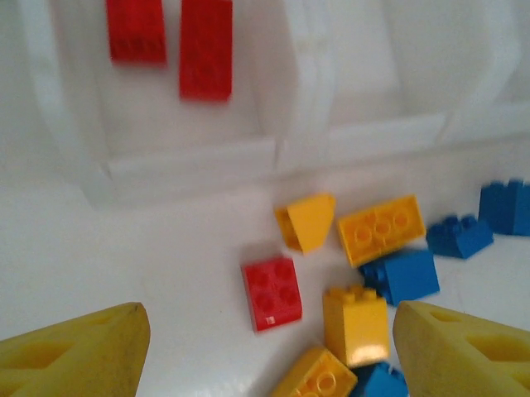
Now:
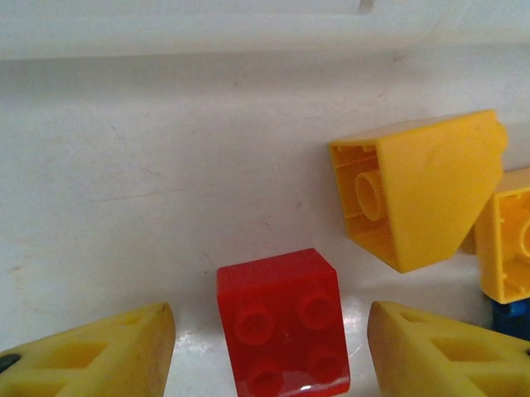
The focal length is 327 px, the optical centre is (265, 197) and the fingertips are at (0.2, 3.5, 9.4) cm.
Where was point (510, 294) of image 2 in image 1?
[354, 259]
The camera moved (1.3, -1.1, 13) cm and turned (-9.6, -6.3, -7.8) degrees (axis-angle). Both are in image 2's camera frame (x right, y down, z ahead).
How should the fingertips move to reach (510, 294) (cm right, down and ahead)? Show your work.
Match in image 1: (354, 259)
Lens distortion: small
Without the rotation = (354, 259) rotated by (9.6, 6.3, 7.8) degrees = (386, 219)
Disparity in x = 386 - 510 = -124 px
Pixels from centre = 386 - 265 = 121 px
Depth = (focal length · move right - pixels from centre · move ahead) / disparity = (327 · 1.3 - 121 · 13) / (-124) = (425.1 - 1573) / (-124) = -1147.9 / (-124) = 9.3 cm
Right of the camera = (x - centre x) · depth / focal length = (510 - 265) · 9.3 / 327 = 7.0 cm
Down from the camera = (y - centre y) · depth / focal length = (294 - 197) · 9.3 / 327 = 2.8 cm
From the fingertips = (right, down, depth) - fingertips = (7.0, 2.8, 9.3) - (0.2, 3.5, 9.4) = (6.8, -0.7, -0.1) cm
Would closing now pinch that exact spot? no
